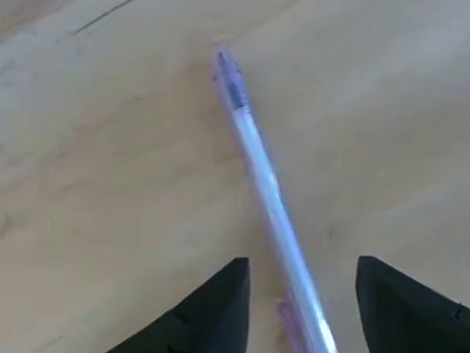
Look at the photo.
In the end effector's frame, the translucent purple pen @ (273,213)'s up/down displacement from the approach line is 0.6 cm up.
Projected onto the approach axis, the distance from the fingertips to the translucent purple pen @ (273,213) comes to 3.3 cm.
